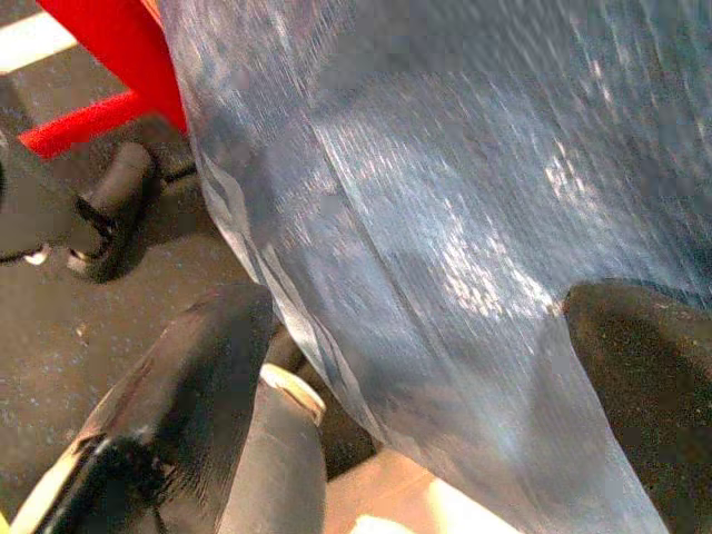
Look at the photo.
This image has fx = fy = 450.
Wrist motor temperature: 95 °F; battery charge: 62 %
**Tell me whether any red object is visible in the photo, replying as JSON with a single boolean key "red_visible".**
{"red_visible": true}

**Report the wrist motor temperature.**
95 °F

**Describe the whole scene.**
A large, shiny blue-grey sheet of material fills much of the view, with dark gripper fingers reaching in from the lower left and right. Behind it are a dark speckled surface, some black rounded parts and a bright frame-like object in the upper left. Strong light makes patches of the scene look very bright.

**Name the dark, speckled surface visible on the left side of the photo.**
The floor

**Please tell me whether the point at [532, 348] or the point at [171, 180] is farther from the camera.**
point at [171, 180]

